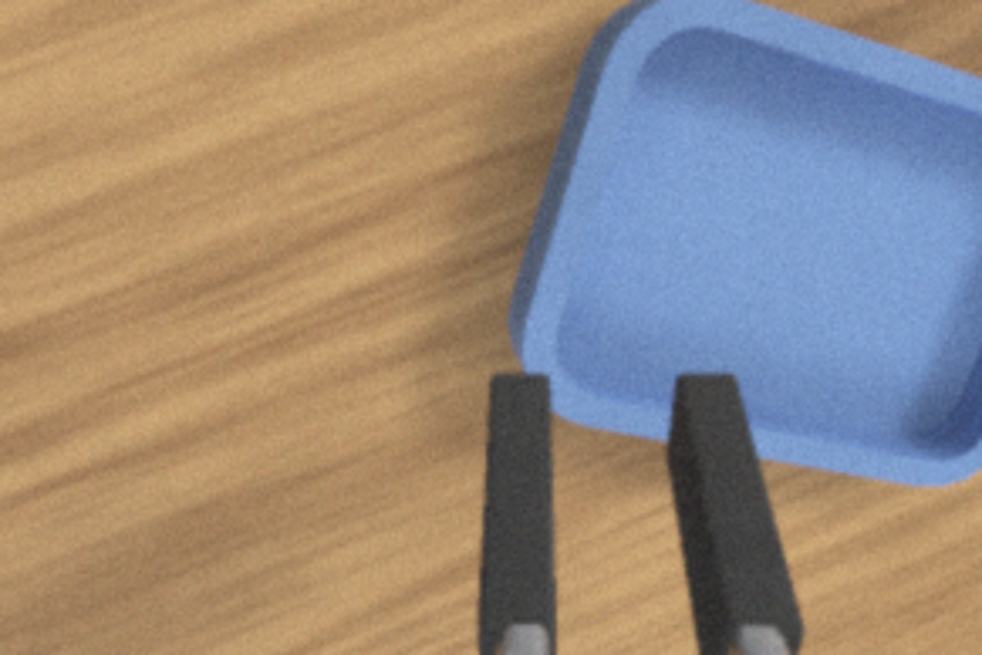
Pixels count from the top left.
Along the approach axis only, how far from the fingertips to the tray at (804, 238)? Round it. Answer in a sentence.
In the gripper's forward direction, the gap from the tips to the tray measures 5 cm.
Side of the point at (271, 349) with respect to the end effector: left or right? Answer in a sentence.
Relative to the gripper, the point at (271, 349) is on the left.
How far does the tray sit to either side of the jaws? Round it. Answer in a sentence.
The horizontal offset in the image from the tool tip to the tray is 4 cm right.
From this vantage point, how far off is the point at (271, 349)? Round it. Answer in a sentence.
Along the camera's viewing axis, the point at (271, 349) is 15 cm out.
